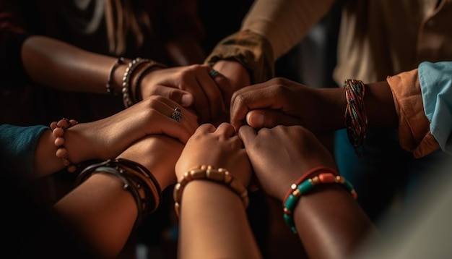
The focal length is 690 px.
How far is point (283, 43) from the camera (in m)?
1.020
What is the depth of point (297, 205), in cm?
67.4
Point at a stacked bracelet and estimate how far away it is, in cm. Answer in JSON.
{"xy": [130, 183], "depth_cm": 69.1}
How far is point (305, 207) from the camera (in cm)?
66.5
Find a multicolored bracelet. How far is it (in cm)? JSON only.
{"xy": [355, 114], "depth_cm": 79.9}
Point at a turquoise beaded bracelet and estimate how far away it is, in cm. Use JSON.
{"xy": [307, 189], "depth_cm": 67.2}
